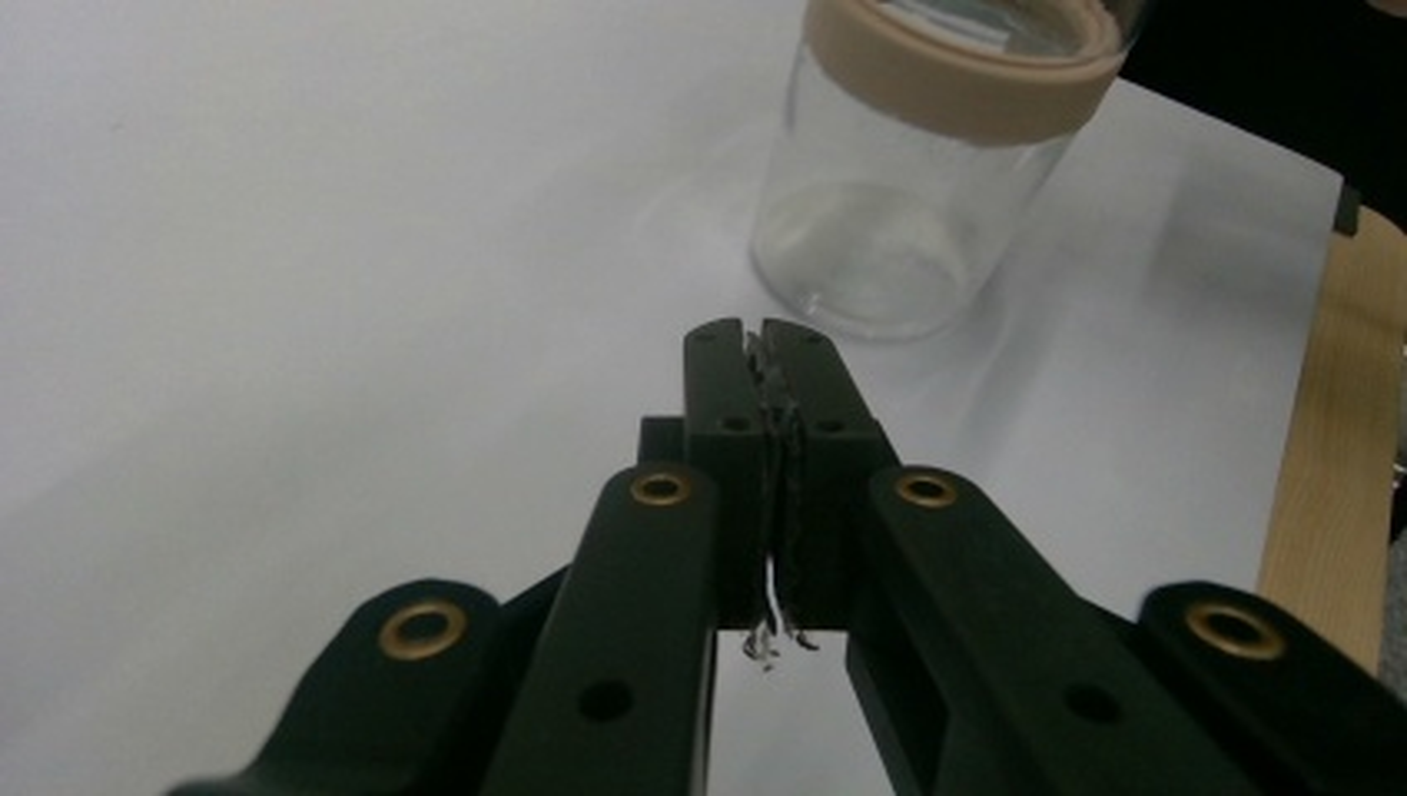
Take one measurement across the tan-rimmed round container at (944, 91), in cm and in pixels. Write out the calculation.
True size ≈ 6.8 cm
Edge pixels: (788, 117), (1043, 179)
Size in pixels = √((1043 − 788)² + (179 − 117)²) = 262 px
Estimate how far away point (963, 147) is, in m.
0.169
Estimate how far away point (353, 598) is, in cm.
16.2
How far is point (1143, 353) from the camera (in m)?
0.250
